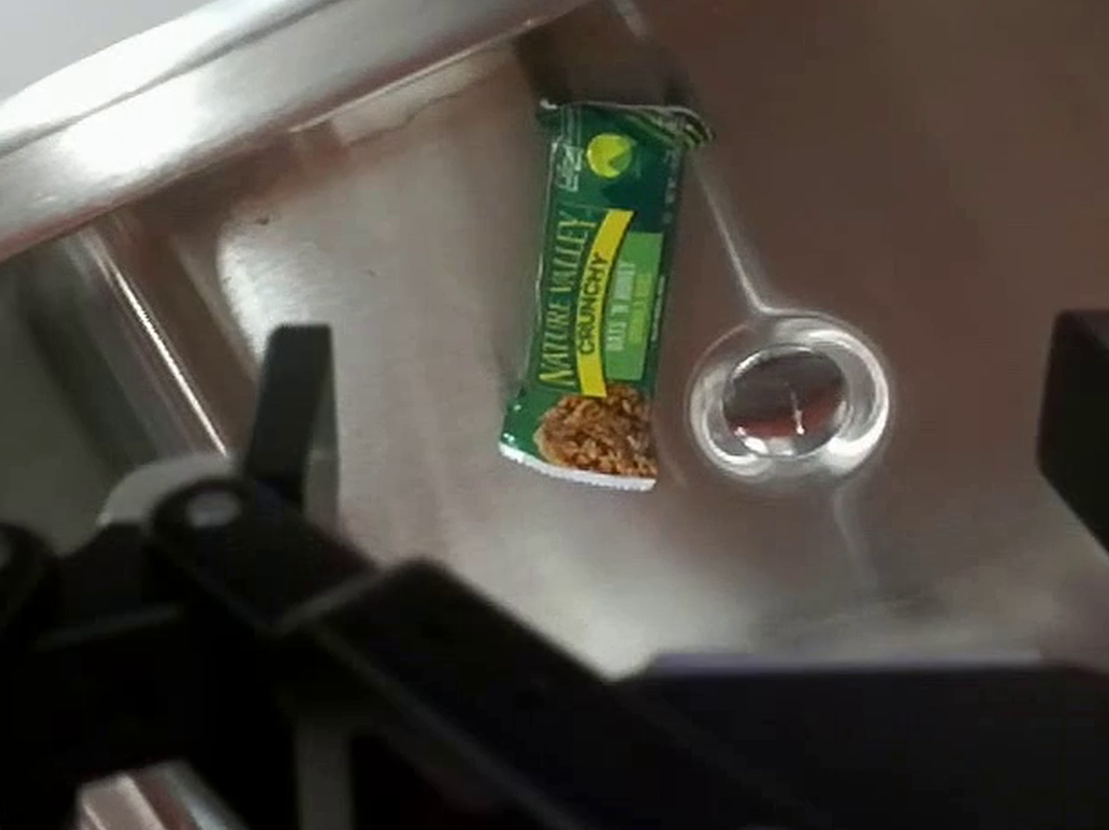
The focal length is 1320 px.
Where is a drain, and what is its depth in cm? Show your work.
Location: (786, 402)
Edges: (689, 407), (889, 389)
Size in pixels = √((889 − 689)² + (407 − 389)²) = 201 px
Real size ≈ 6.7 cm
Depth = focal length × real size / size in pixels = 1320 × 6.7 / 201 = 44.0 cm
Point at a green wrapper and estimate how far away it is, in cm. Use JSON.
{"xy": [578, 425], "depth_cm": 44.3}
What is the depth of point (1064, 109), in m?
0.408
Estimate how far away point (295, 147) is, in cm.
43.1
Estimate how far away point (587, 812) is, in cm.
7.4
